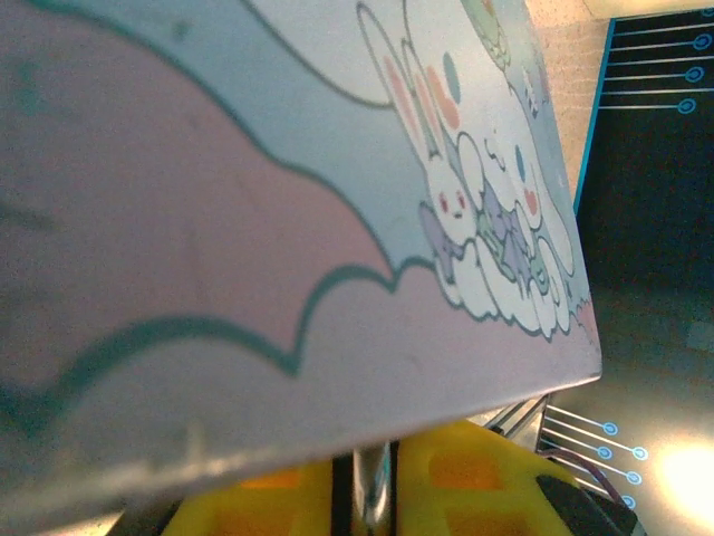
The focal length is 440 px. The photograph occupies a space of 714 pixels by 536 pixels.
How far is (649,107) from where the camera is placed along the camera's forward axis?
55.3cm

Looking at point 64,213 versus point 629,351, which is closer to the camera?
point 64,213

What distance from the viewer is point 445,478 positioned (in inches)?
2.60

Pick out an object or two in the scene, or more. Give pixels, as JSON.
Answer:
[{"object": "grey-blue rabbit-print tin", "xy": [335, 223]}]

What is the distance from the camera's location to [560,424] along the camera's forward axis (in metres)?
0.642

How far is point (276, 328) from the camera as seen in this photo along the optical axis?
4.5cm

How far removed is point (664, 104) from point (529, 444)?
485 mm

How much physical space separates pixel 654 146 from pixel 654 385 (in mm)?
311

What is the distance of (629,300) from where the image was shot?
579 millimetres

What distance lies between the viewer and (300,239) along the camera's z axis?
50mm

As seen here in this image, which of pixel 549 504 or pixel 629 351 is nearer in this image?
pixel 549 504

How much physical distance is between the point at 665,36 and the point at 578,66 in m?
0.195

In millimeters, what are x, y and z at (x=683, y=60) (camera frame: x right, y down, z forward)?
(403, -255, 531)

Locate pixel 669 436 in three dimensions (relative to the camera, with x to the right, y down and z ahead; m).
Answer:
(0.405, 0.218, 0.556)

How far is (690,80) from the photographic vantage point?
1.729ft

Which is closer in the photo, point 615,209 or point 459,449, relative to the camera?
point 459,449

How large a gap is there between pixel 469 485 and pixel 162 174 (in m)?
0.059

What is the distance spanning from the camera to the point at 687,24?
1.727ft
